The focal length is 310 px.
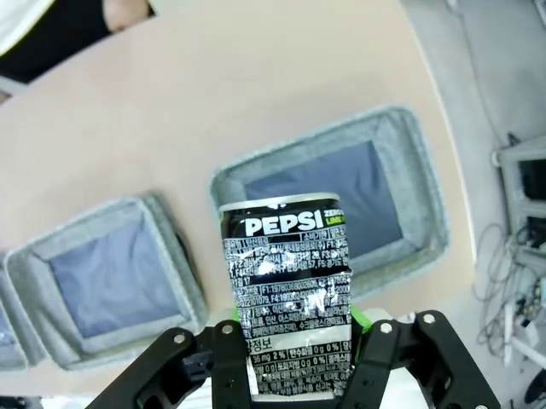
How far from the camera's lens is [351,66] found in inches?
16.90

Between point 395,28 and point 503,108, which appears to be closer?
point 395,28

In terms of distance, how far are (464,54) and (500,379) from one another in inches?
73.05

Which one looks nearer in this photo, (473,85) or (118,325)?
(118,325)

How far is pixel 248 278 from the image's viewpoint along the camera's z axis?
0.108 meters

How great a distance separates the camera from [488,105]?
1.209 meters

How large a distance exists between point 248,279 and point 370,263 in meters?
0.372

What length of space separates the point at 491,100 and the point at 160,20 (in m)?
1.521

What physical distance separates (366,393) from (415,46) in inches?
20.70

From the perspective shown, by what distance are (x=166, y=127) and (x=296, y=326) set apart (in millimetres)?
399

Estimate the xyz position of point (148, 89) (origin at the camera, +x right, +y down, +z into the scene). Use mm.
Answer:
(-188, -188, 426)

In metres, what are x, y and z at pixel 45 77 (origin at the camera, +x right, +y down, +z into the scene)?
(-0.405, -0.242, 0.417)

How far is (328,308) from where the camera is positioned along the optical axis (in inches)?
4.19

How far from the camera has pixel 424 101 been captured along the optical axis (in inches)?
17.13

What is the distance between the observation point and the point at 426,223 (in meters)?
0.413

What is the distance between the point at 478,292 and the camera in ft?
4.184

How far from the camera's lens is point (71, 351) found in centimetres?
41.8

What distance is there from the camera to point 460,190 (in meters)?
0.442

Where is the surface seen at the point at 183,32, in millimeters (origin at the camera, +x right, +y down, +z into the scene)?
(-137, -281, 420)

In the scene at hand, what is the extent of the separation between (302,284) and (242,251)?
0.078 ft

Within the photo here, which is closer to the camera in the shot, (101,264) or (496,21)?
(101,264)
